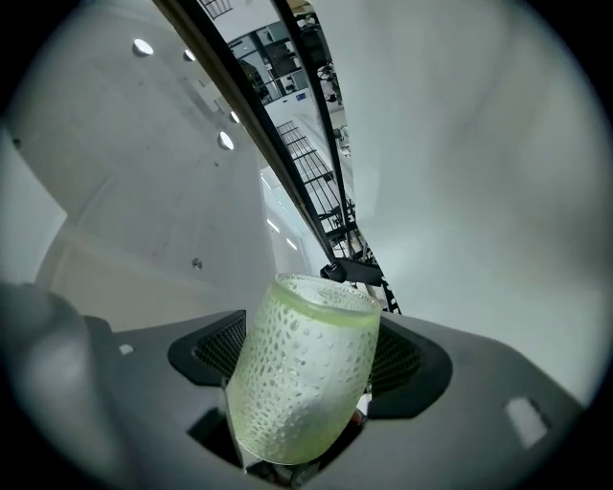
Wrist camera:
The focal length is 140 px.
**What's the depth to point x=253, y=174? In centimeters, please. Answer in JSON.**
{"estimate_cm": 431.7}

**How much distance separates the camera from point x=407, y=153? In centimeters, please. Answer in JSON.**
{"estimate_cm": 17.6}

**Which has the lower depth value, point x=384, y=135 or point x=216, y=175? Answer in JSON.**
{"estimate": "point x=384, y=135"}

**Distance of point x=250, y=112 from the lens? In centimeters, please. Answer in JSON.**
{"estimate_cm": 29.0}

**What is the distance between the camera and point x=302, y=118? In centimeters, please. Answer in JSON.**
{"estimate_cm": 489.3}

